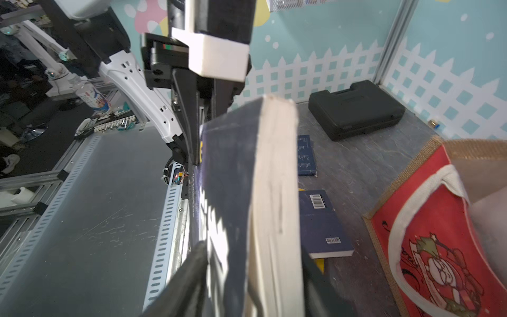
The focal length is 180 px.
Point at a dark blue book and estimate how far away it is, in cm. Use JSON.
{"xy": [307, 167], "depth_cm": 51.2}
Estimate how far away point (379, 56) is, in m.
0.728
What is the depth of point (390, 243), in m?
0.267
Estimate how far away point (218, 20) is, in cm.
10.2
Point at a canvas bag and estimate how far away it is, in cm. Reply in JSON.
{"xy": [442, 280], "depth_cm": 24.1}
